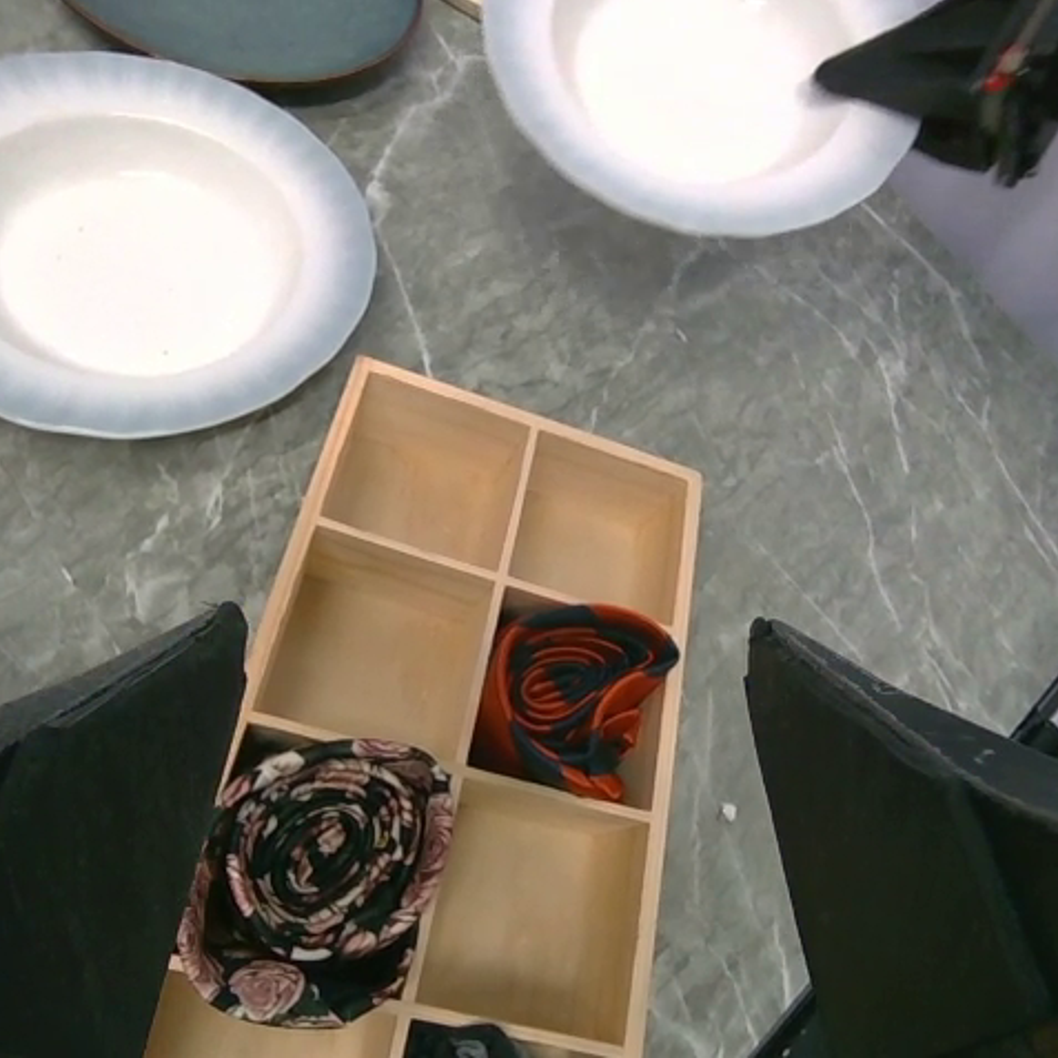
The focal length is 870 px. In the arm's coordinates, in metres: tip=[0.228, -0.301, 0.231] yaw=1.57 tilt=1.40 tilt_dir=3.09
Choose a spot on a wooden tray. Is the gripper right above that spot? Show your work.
Wooden tray: at (460, 509)
Spot straight below the gripper: (345, 819)
Gap right in the picture ≈ 0.040 m
Gap up in the picture ≈ 0.148 m
Picture right, in the arm's axes = (cos(yaw), sin(yaw)) = (cos(1.57), sin(1.57)) = (0.001, 1.000)
Picture up, in the arm's axes = (-sin(yaw), cos(yaw)) = (-1.000, 0.001)
Move = gap right · picture right + gap up · picture up = 0.040 · (0.001, 1.000) + 0.148 · (-1.000, 0.001) = (-0.148, 0.040) m
Target = tip + move = (0.228, -0.301) + (-0.148, 0.040) = (0.080, -0.261) m
Length of the move = √((-0.148)² + 0.040²) = 0.153 m
Lined up (within 0.02 m)? 0.153 ≥ 0.02, so no
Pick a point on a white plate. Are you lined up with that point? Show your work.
White plate: at (100, 242)
Spot straight below the gripper: (345, 819)
Gap right in the picture ≈ -0.135 m
Gap up in the picture ≈ 0.237 m
Picture right, in the arm's axes = (cos(yaw), sin(yaw)) = (cos(1.57), sin(1.57)) = (0.001, 1.000)
Picture up, in the arm's axes = (-sin(yaw), cos(yaw)) = (-1.000, 0.001)
Move = gap right · picture right + gap up · picture up = -0.135 · (0.001, 1.000) + 0.237 · (-1.000, 0.001) = (-0.237, -0.135) m
Target = tip + move = (0.228, -0.301) + (-0.237, -0.135) = (-0.009, -0.436) m
Length of the move = √((-0.237)² + (-0.135)²) = 0.273 m
Lined up (within 0.02 m)? 0.273 ≥ 0.02, so no
